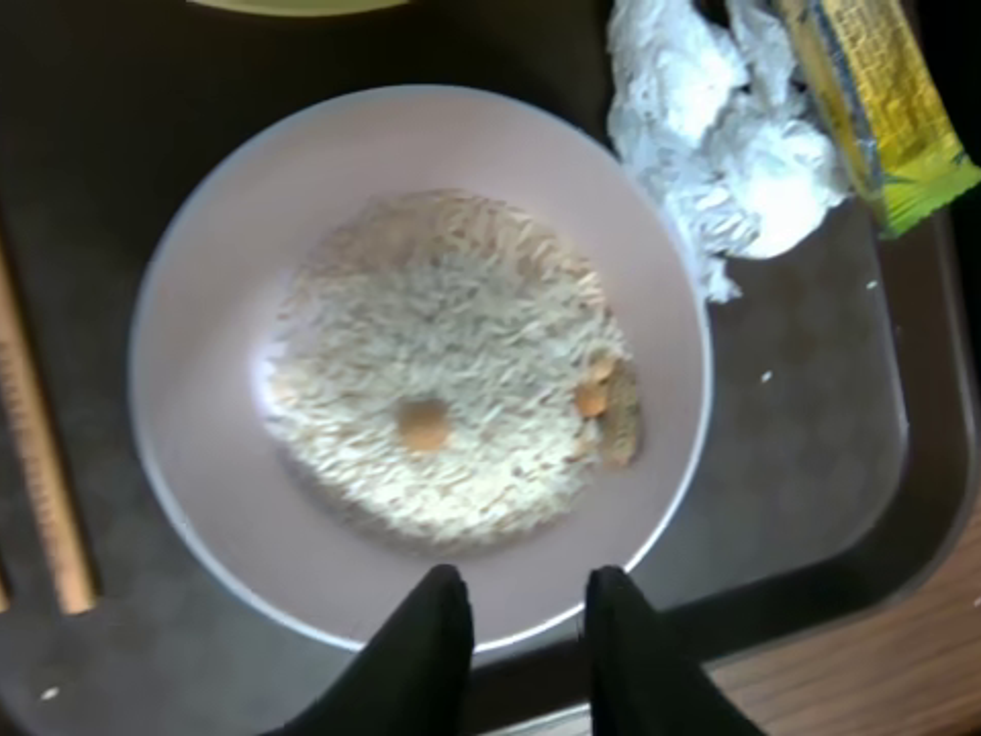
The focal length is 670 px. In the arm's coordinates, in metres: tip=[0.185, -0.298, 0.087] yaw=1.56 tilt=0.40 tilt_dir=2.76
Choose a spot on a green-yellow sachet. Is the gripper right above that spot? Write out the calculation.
Green-yellow sachet: at (873, 103)
Spot straight below the gripper: (470, 477)
Error right in the image ≈ 0.088 m
Error up in the image ≈ 0.089 m
Image right, in the arm's axes = (cos(yaw), sin(yaw)) = (cos(1.56), sin(1.56)) = (0.011, 1.000)
Image up, in the arm's axes = (-sin(yaw), cos(yaw)) = (-1.000, 0.011)
Move = error right × image right + error up × image up = 0.088 × (0.011, 1.000) + 0.089 × (-1.000, 0.011) = (-0.088, 0.089) m
Goal = tip + move = (0.185, -0.298) + (-0.088, 0.089) = (0.097, -0.209) m
Distance to move = √((-0.088)² + 0.089²) = 0.125 m
Lined up (within 0.02 m)? 0.125 ≥ 0.02, so no
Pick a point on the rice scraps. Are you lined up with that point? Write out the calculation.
Rice scraps: at (442, 369)
Spot straight below the gripper: (470, 477)
Error right in the image ≈ -0.007 m
Error up in the image ≈ 0.027 m
Image right, in the arm's axes = (cos(yaw), sin(yaw)) = (cos(1.56), sin(1.56)) = (0.011, 1.000)
Image up, in the arm's axes = (-sin(yaw), cos(yaw)) = (-1.000, 0.011)
Move = error right × image right + error up × image up = -0.007 × (0.011, 1.000) + 0.027 × (-1.000, 0.011) = (-0.027, -0.007) m
Goal = tip + move = (0.185, -0.298) + (-0.027, -0.007) = (0.158, -0.305) m
Distance to move = √((-0.027)² + (-0.007)²) = 0.028 m
Lined up (within 0.02 m)? 0.028 ≥ 0.02, so no
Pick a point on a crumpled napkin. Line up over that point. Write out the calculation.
Crumpled napkin: at (718, 123)
Spot straight below the gripper: (470, 477)
Error right in the image ≈ 0.061 m
Error up in the image ≈ 0.089 m
Image right, in the arm's axes = (cos(yaw), sin(yaw)) = (cos(1.56), sin(1.56)) = (0.011, 1.000)
Image up, in the arm's axes = (-sin(yaw), cos(yaw)) = (-1.000, 0.011)
Move = error right × image right + error up × image up = 0.061 × (0.011, 1.000) + 0.089 × (-1.000, 0.011) = (-0.088, 0.062) m
Goal = tip + move = (0.185, -0.298) + (-0.088, 0.062) = (0.097, -0.236) m
Distance to move = √((-0.088)² + 0.062²) = 0.108 m
Already lined up (within 0.02 m)? 0.108 ≥ 0.02, so no
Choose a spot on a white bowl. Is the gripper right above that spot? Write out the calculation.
White bowl: at (195, 307)
Spot straight below the gripper: (470, 477)
Error right in the image ≈ -0.059 m
Error up in the image ≈ 0.041 m
Image right, in the arm's axes = (cos(yaw), sin(yaw)) = (cos(1.56), sin(1.56)) = (0.011, 1.000)
Image up, in the arm's axes = (-sin(yaw), cos(yaw)) = (-1.000, 0.011)
Move = error right × image right + error up × image up = -0.059 × (0.011, 1.000) + 0.041 × (-1.000, 0.011) = (-0.042, -0.059) m
Goal = tip + move = (0.185, -0.298) + (-0.042, -0.059) = (0.143, -0.357) m
Distance to move = √((-0.042)² + (-0.059)²) = 0.072 m
Lined up (within 0.02 m)? 0.072 ≥ 0.02, so no
